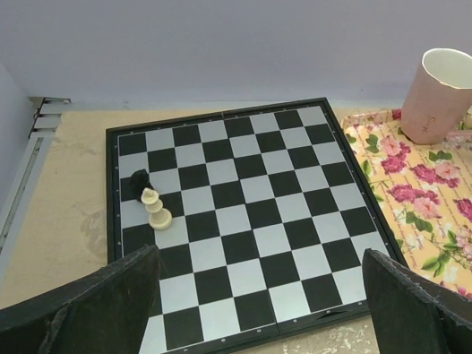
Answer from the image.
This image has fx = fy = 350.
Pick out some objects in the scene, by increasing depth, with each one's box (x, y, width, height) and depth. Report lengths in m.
1. white chess piece: [141, 188, 31, 42]; 0.381 m
2. black chess piece: [129, 169, 25, 33]; 0.388 m

